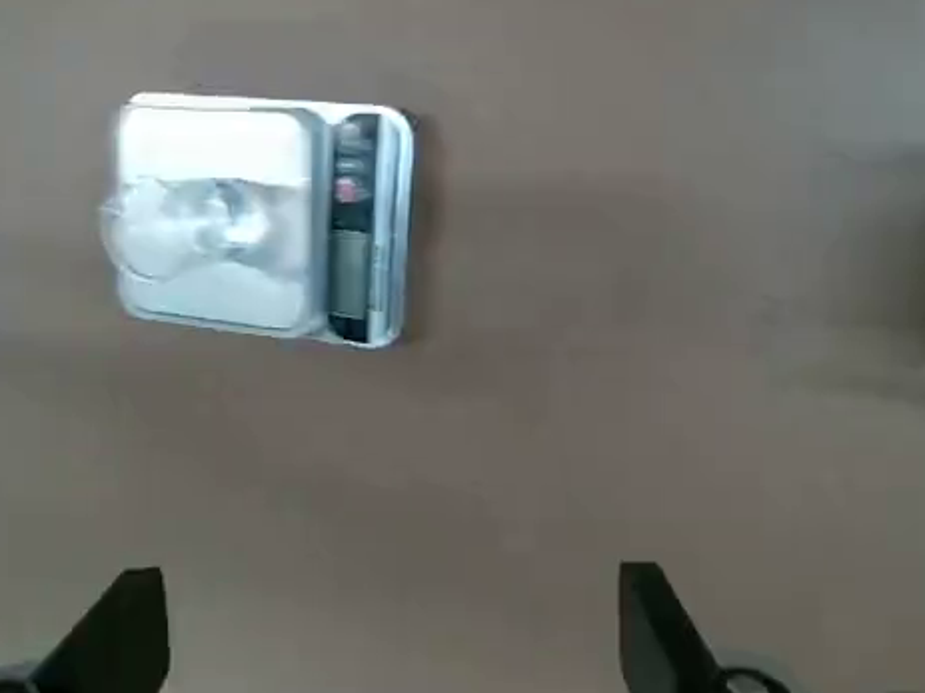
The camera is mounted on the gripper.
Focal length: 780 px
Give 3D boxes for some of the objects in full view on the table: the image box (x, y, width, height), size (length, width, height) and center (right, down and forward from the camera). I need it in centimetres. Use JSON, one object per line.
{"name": "white digital scale", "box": [102, 94, 312, 253], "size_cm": [20.9, 14.4, 3.8], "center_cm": [-13.1, -8.3, 48.7]}

